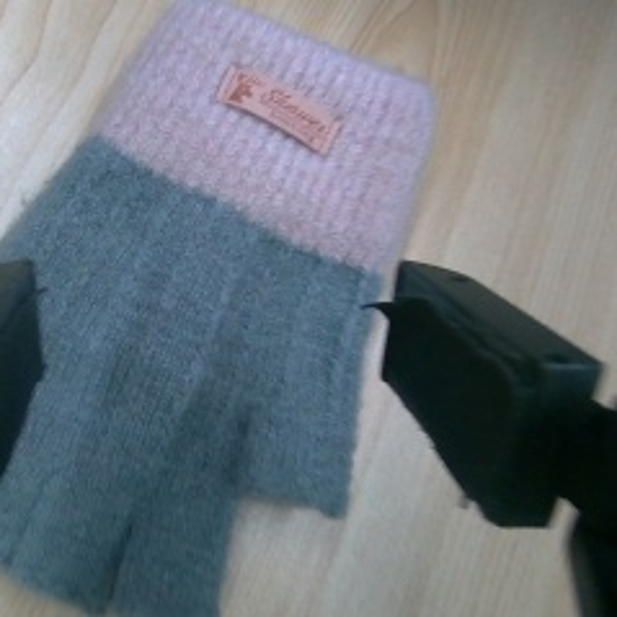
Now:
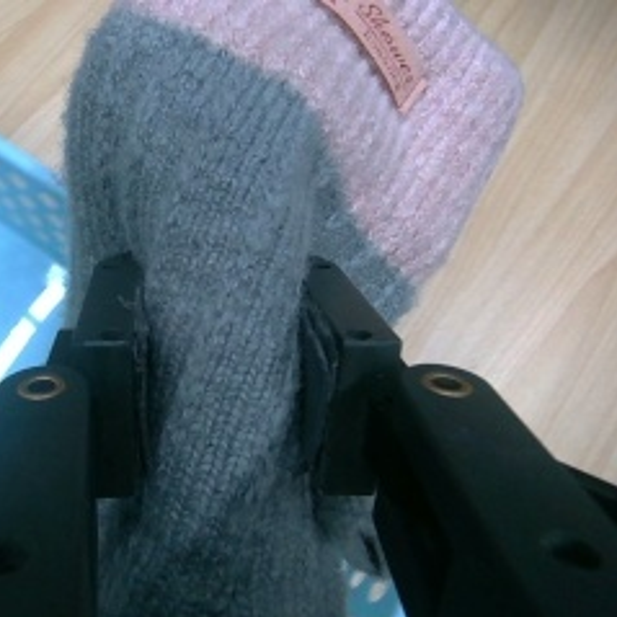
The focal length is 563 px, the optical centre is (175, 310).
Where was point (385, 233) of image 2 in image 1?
moved
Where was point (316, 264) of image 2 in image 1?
moved
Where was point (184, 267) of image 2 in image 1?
moved
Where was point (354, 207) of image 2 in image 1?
moved
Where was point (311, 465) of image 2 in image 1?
moved
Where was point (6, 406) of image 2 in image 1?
on the gripper
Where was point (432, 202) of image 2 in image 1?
moved
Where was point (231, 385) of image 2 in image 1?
moved
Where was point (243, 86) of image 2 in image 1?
moved
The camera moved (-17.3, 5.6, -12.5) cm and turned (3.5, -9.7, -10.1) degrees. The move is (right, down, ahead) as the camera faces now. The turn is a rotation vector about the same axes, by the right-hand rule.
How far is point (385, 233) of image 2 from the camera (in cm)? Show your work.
Match in image 1: it moved, so can't triangulate
Depth: about 10.5 cm
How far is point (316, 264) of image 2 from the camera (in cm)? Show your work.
Match in image 1: it moved, so can't triangulate
Depth: about 10.2 cm
